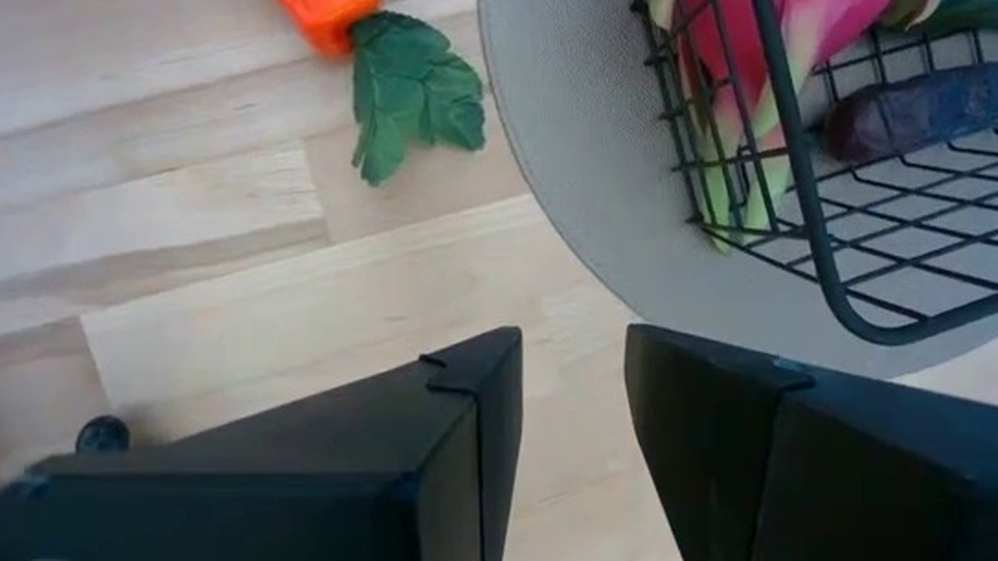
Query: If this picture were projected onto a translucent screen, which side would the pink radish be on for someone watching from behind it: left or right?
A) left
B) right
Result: A
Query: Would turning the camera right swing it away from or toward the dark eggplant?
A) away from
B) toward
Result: B
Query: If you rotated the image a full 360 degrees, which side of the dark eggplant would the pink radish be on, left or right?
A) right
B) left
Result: B
